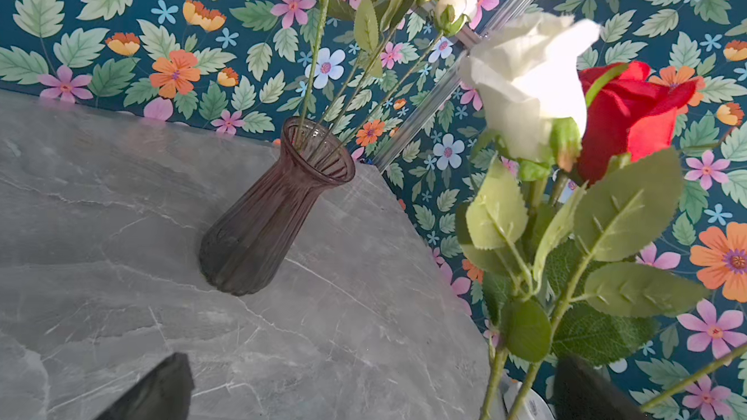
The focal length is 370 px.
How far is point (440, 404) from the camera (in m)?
0.60
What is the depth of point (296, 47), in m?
0.68
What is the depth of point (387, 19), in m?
0.48
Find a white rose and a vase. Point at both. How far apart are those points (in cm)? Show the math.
White rose: at (518, 66), depth ≈ 14.8 cm
Vase: at (246, 241), depth ≈ 44.9 cm
Gap across the image ≈ 24.8 cm
Depth gap = 44.9 - 14.8 = 30.1 cm
Total distance = √(gap across the image² + depth gap²) = √(24.8² + 30.1²) = 39.0 cm
